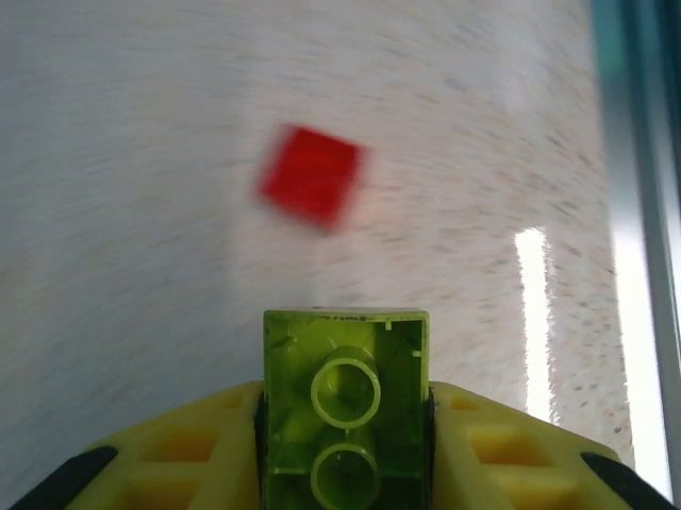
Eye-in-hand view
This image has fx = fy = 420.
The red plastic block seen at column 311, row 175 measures 3.1 cm across.
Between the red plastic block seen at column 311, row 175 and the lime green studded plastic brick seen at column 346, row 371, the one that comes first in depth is the lime green studded plastic brick.
